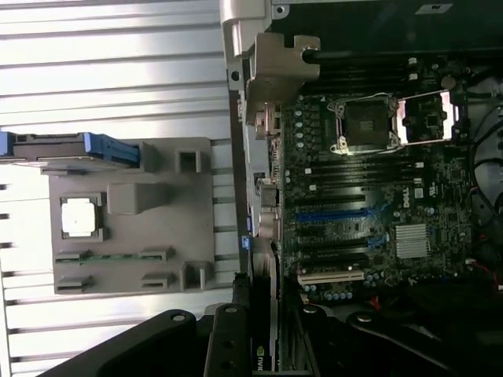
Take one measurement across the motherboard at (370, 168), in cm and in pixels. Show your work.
Physical size: about 26.2 cm
Opposite edges: (366, 96), (378, 292)
Size in the image = sqrt((378 - 366)^2 + (292 - 96)^2) = 196 px
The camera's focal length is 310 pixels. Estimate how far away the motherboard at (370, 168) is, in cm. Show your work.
Distance from the camera = focal length * physical size / size in the image = 310 * 26.2 / 196 = 41.4 cm
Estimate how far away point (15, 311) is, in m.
0.429
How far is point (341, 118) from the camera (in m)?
0.409
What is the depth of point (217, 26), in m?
0.421
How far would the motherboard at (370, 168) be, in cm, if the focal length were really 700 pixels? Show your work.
Distance from the camera = focal length * physical size / size in the image = 700 * 26.2 / 196 = 93.6 cm
